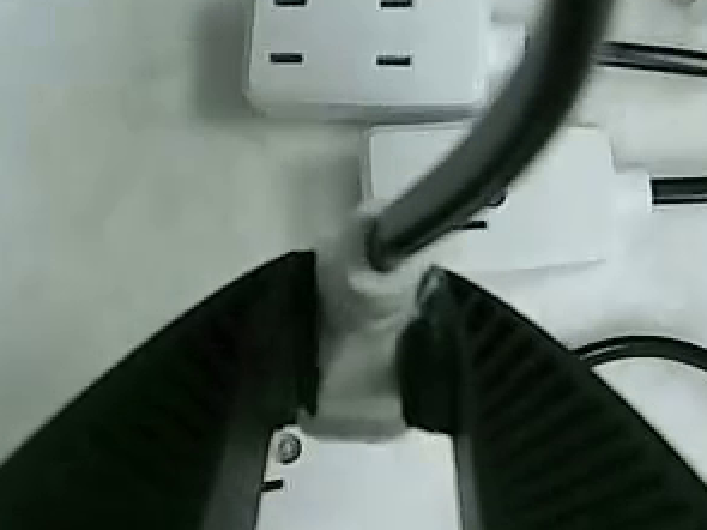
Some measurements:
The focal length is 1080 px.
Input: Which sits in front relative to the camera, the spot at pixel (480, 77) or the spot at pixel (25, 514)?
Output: The spot at pixel (25, 514).
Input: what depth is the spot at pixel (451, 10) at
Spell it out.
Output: Twenty-one centimetres.
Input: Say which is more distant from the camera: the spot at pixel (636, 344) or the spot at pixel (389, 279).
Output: The spot at pixel (636, 344).
